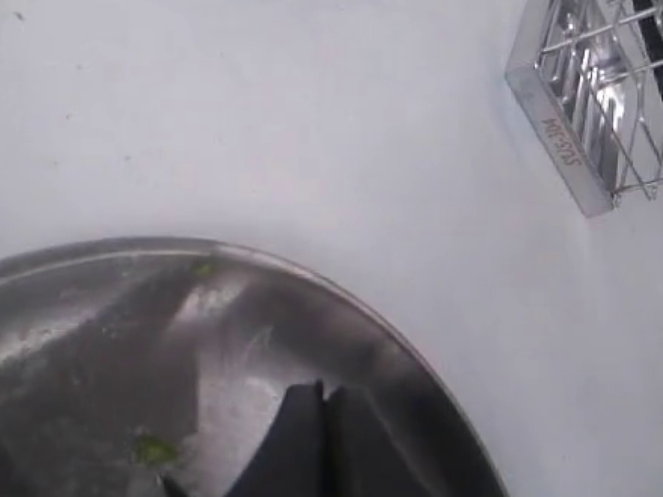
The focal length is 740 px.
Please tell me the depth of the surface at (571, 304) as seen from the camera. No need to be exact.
37 cm
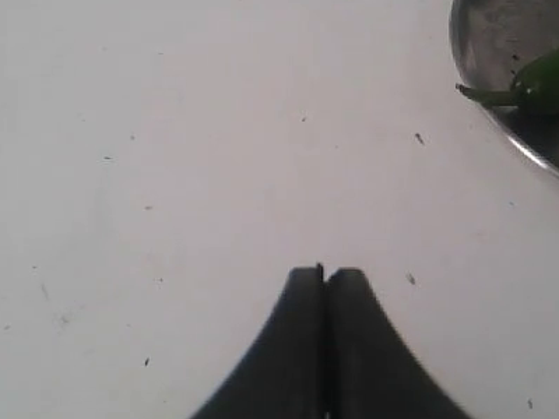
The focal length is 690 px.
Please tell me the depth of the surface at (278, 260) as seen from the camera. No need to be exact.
28 cm
